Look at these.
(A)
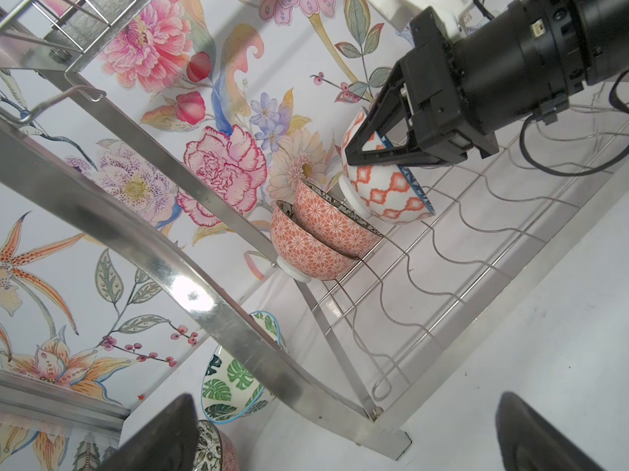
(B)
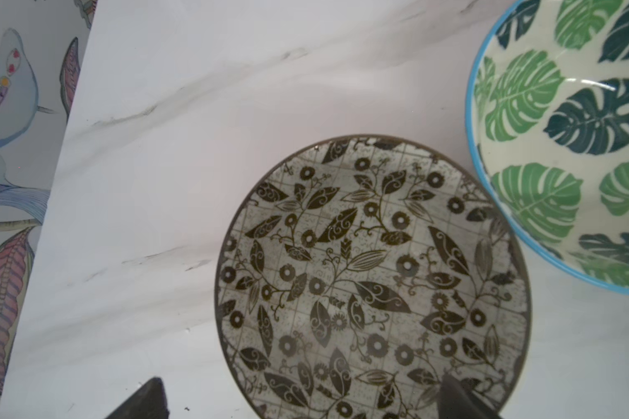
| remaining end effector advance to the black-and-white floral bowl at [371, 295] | 6.0 centimeters |
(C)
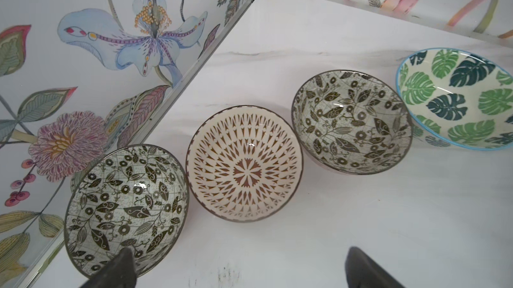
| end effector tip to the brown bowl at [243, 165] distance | 16.0 centimeters |
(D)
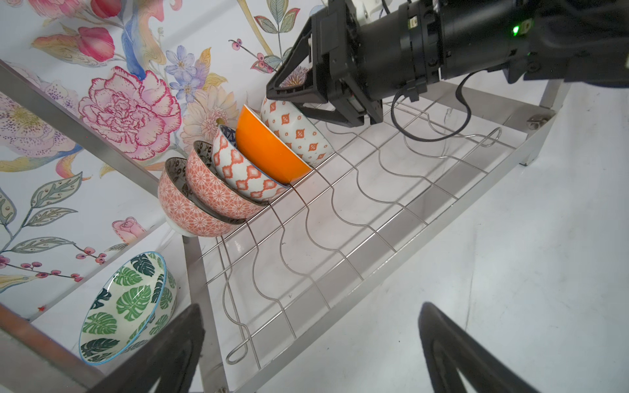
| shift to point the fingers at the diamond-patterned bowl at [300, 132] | Left 1.3 centimeters; up 3.2 centimeters |
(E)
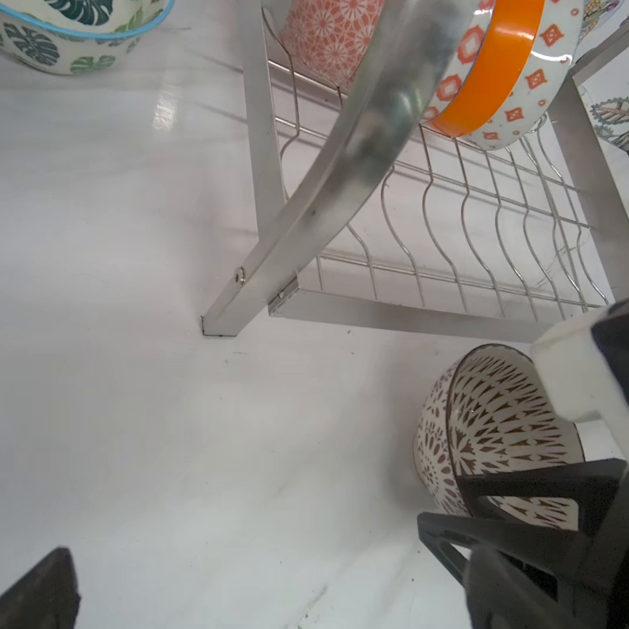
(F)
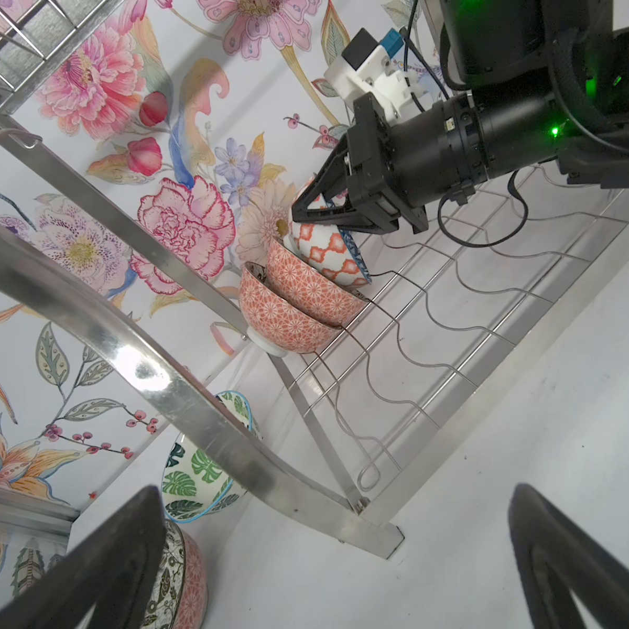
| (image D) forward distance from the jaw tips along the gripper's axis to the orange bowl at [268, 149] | 17.1 centimeters |
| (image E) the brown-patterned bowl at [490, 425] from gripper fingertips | 20.5 centimeters |
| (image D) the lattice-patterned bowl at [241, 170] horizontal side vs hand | Left |
